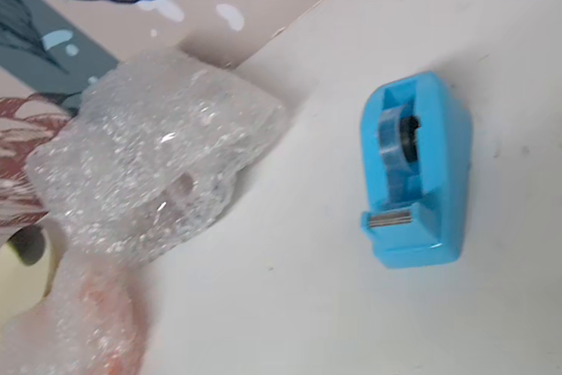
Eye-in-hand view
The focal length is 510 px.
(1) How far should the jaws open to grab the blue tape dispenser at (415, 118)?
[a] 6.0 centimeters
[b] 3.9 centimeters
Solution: [a] 6.0 centimeters
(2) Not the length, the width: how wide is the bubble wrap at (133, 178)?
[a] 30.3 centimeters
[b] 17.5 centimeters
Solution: [b] 17.5 centimeters
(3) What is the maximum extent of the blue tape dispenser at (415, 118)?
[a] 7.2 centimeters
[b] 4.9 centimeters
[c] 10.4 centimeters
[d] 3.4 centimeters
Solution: [c] 10.4 centimeters
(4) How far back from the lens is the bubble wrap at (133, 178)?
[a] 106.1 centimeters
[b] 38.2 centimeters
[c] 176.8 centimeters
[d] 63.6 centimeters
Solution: [b] 38.2 centimeters
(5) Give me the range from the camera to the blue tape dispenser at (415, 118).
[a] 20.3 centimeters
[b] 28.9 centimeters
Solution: [b] 28.9 centimeters
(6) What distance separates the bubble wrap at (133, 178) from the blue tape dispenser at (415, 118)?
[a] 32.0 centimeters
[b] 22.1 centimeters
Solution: [b] 22.1 centimeters
